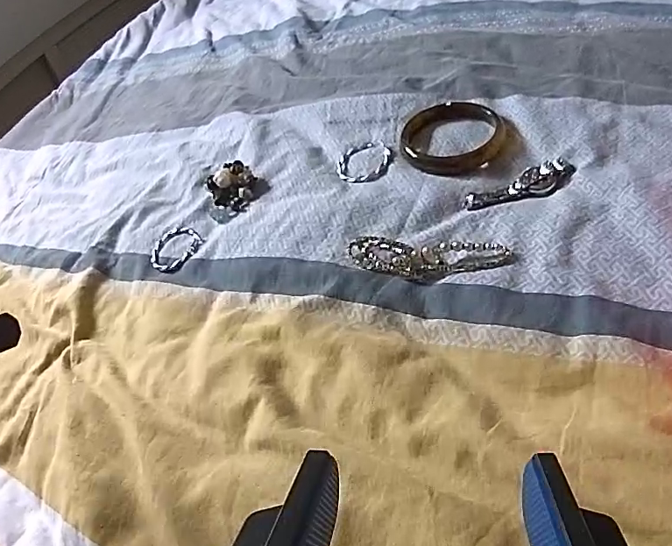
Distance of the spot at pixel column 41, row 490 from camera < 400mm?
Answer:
Yes.
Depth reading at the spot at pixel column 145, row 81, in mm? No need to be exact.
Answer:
741
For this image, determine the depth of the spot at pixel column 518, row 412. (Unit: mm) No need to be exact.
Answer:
213
